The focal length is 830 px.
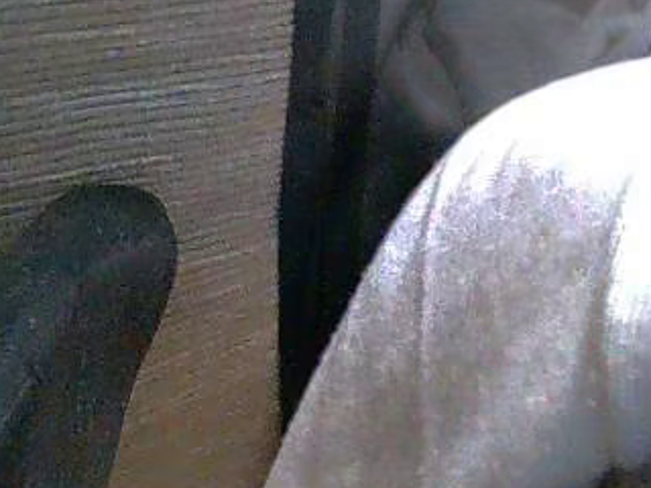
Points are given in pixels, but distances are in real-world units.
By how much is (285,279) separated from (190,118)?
1.44 inches

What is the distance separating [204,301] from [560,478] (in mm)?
61

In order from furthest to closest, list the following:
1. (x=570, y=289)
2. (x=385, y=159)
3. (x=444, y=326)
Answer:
(x=385, y=159) > (x=444, y=326) > (x=570, y=289)

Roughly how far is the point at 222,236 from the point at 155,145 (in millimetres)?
20

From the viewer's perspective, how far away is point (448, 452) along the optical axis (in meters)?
0.090

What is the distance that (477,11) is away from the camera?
0.139 metres

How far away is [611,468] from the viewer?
75 mm

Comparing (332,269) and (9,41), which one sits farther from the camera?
(332,269)

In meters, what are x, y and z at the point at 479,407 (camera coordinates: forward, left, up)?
(0.085, -0.015, -0.016)

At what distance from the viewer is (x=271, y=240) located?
0.124m

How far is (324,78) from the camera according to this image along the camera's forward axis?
4.51 inches

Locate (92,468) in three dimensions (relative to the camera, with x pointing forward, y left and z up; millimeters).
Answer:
(85, 23, -22)

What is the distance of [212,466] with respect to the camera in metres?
0.143

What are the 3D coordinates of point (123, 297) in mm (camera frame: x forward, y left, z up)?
(89, 22, -6)

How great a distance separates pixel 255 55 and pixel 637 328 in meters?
0.060

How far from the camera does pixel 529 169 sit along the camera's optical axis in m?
0.089

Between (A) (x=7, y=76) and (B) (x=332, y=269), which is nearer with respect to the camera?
(A) (x=7, y=76)

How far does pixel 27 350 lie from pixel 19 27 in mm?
36

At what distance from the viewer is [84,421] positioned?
80mm

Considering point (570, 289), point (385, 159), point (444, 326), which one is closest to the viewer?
point (570, 289)

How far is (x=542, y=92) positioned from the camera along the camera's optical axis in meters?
0.107

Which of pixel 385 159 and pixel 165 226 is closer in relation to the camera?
pixel 165 226
